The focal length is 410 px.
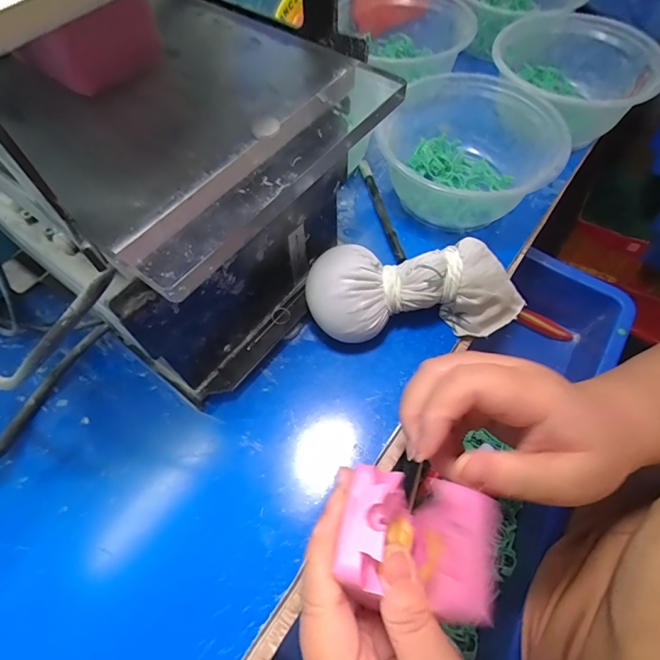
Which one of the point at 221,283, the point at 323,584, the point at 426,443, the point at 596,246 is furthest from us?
the point at 596,246

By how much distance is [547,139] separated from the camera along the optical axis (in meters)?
0.306

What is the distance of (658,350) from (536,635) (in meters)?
0.211

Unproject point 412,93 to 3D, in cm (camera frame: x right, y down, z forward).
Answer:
(6.7, -19.4, 33.4)

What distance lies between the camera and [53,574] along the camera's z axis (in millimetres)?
220

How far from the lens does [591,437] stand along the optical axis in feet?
0.584

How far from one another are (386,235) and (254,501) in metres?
0.218

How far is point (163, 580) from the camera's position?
21.8 centimetres

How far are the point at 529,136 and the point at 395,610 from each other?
336 millimetres

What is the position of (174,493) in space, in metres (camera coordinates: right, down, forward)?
(-0.092, 0.096, 0.240)

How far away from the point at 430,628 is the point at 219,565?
12.3 centimetres

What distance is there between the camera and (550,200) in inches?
13.44

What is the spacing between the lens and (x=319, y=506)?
0.234 m

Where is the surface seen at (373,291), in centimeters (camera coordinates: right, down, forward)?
(2.8, -2.4, 25.6)

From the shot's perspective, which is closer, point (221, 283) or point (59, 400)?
point (221, 283)

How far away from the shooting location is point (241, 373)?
10.18 inches

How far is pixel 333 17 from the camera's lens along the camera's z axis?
0.174m

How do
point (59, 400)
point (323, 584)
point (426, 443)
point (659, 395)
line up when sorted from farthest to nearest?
point (59, 400) > point (659, 395) > point (426, 443) > point (323, 584)

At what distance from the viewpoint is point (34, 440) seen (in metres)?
0.257

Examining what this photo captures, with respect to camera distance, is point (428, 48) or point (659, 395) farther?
point (428, 48)

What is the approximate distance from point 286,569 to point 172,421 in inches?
4.45

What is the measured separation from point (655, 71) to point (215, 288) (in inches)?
15.72

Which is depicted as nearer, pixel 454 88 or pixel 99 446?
pixel 99 446
